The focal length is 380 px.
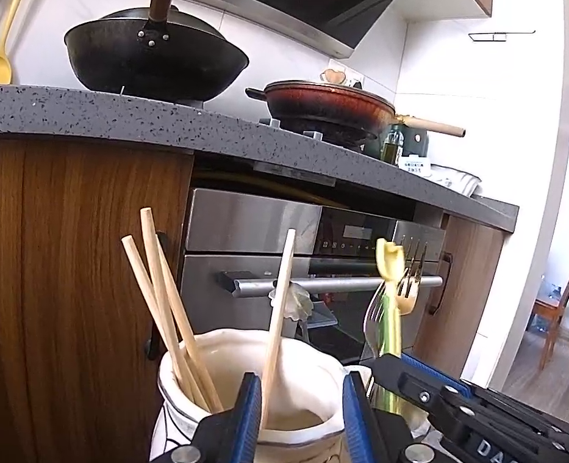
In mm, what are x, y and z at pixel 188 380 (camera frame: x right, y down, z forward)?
(-39, 58, 138)

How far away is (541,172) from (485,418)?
3.730 ft

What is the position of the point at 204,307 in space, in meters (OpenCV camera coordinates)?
(-0.100, 0.092, 0.453)

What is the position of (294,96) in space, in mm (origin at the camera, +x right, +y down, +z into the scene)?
(21, -303, 805)

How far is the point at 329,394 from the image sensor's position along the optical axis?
155 mm

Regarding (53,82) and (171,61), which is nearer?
(171,61)

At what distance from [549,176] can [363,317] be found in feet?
2.63

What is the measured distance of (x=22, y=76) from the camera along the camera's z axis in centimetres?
66.4

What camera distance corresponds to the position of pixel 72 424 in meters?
0.36

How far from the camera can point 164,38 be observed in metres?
0.50

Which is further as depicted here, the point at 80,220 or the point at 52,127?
the point at 80,220

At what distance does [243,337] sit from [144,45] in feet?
1.65

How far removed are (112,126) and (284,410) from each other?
0.947ft

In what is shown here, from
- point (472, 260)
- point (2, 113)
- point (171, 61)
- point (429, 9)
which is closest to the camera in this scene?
point (2, 113)

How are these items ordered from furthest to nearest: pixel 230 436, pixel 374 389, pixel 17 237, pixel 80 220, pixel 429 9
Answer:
pixel 429 9 > pixel 80 220 > pixel 17 237 > pixel 374 389 > pixel 230 436

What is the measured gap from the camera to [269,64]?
106.6cm

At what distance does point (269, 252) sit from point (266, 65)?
77.8 centimetres

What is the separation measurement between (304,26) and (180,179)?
867 millimetres

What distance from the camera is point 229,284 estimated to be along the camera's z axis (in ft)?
1.49

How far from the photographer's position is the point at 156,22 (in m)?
0.46

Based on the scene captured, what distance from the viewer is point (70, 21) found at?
0.70 meters

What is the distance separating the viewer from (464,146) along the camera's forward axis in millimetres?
1187

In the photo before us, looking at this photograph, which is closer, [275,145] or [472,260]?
[275,145]
